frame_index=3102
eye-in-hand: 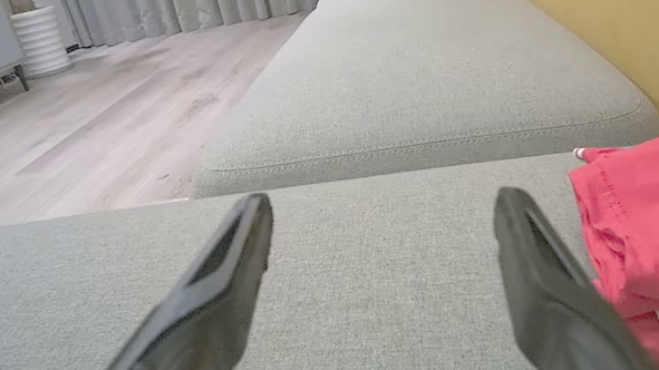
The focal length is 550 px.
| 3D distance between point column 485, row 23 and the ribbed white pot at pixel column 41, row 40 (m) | 2.946 |
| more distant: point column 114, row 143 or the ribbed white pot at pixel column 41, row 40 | ribbed white pot at pixel column 41, row 40 |
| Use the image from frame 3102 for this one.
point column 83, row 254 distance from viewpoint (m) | 0.416 |
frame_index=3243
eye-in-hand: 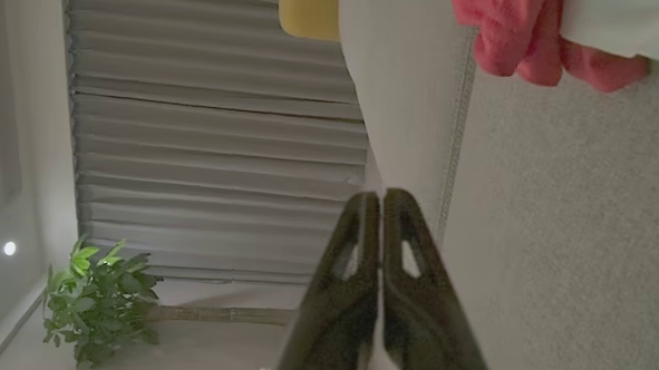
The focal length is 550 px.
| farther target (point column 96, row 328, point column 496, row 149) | point column 96, row 328 |
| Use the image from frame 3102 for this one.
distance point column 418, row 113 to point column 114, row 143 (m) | 1.504 |
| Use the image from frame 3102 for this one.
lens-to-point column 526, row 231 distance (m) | 0.093 |
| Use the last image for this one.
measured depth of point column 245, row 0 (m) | 3.559 |
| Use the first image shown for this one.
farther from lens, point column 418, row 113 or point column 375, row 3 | point column 375, row 3 |
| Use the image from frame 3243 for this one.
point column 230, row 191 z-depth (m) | 4.037 |
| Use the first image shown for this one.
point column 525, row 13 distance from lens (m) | 0.939 |
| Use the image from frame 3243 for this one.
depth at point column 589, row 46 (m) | 0.172 |
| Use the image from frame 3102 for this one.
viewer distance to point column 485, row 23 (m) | 0.875 |
